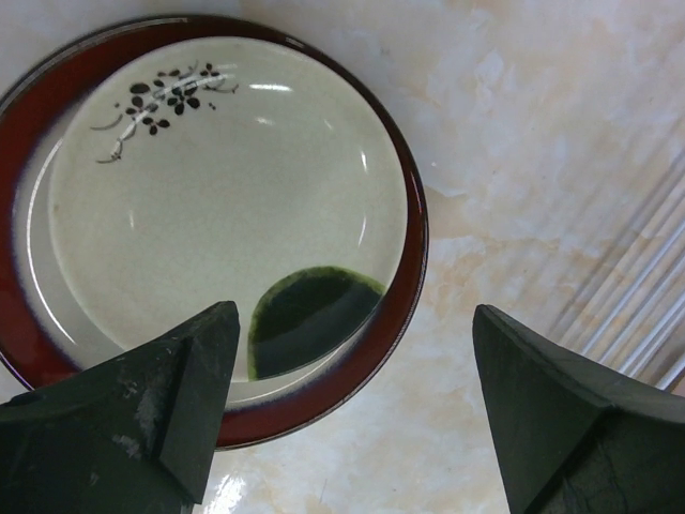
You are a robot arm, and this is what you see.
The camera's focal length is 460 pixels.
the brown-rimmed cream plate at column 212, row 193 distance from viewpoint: 21.0 centimeters
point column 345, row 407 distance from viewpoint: 27.7 centimeters
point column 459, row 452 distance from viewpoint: 30.8 centimeters
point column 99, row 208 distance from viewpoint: 19.6 centimeters
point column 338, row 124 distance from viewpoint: 20.6 centimeters
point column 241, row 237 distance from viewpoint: 21.9 centimeters
